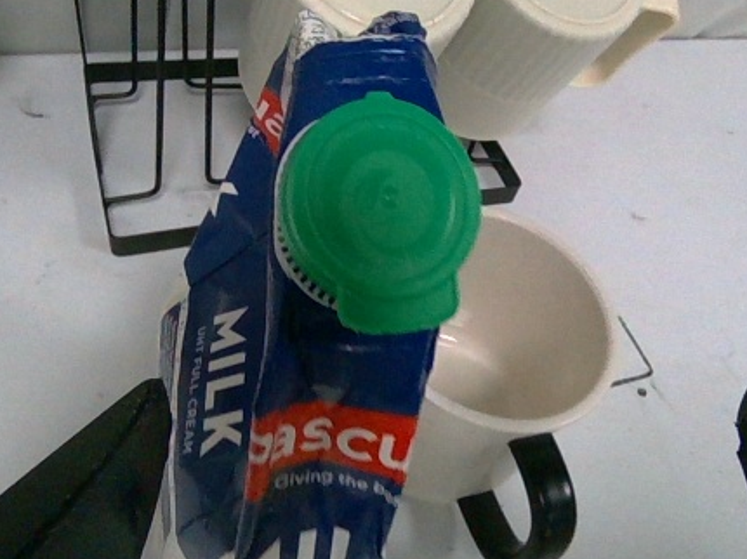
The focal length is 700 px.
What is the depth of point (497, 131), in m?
0.34
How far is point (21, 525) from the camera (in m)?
0.07
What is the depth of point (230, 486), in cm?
14.2
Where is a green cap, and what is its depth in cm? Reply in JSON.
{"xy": [376, 205], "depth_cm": 9.5}
